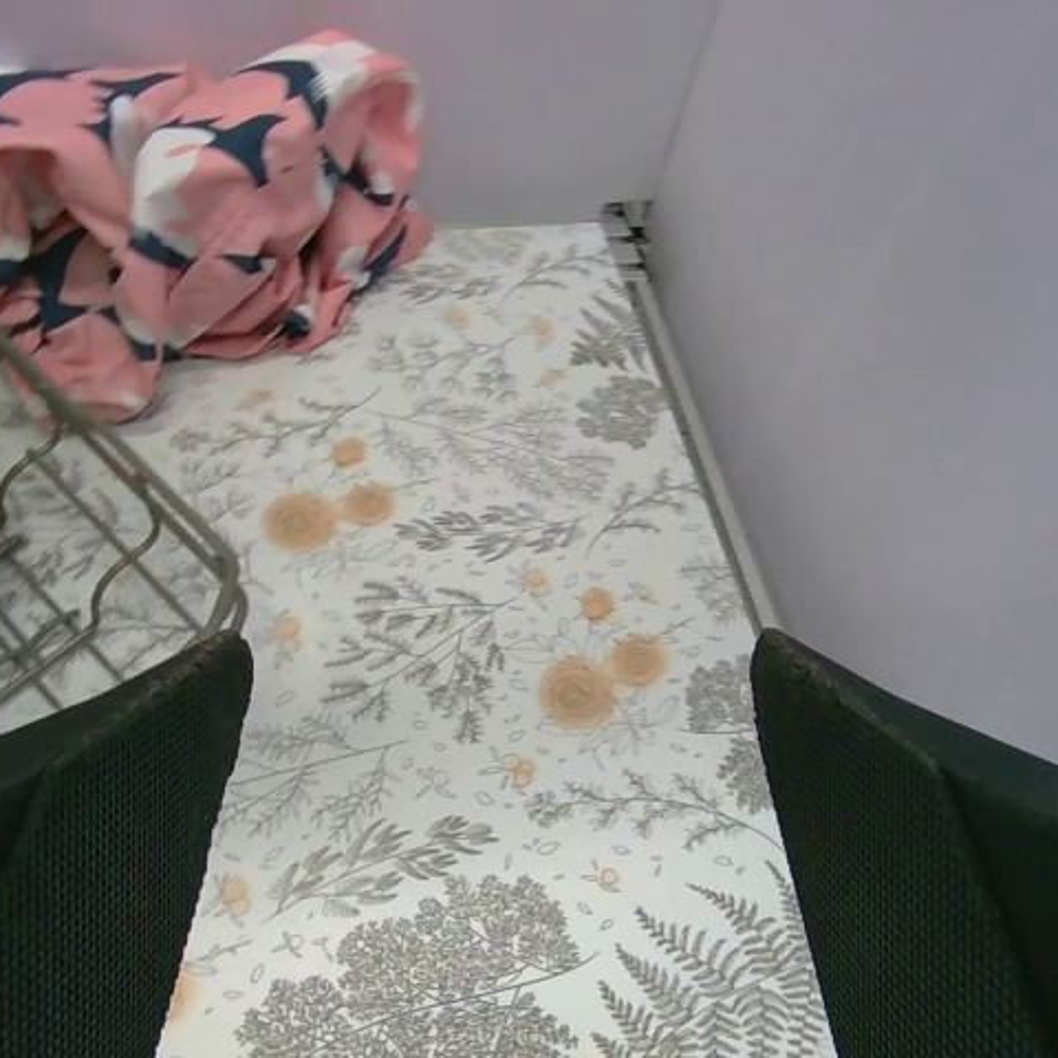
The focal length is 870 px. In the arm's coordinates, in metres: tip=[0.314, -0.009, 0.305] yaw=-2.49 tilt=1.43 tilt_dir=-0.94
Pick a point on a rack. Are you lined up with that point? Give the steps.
Rack: at (91, 574)
Where the gripper would land if lowered straight down: (427, 915)
Gap right in the picture ≈ -0.185 m
Gap up in the picture ≈ 0.164 m
Picture right, in the arm's axes = (cos(yaw), sin(yaw)) = (cos(-2.49), sin(-2.49)) = (-0.795, -0.606)
Picture up, in the arm's axes = (-sin(yaw), cos(yaw)) = (0.606, -0.795)
Move = gap right × picture right + gap up × picture up = -0.185 × (-0.795, -0.606) + 0.164 × (0.606, -0.795) = (0.246, -0.018) m
Goal = tip + move = (0.314, -0.009) + (0.246, -0.018) = (0.560, -0.027) m
Distance to move = √(0.246² + (-0.018)²) = 0.247 m
Lined up (within 0.02 m)? 0.247 ≥ 0.02, so no
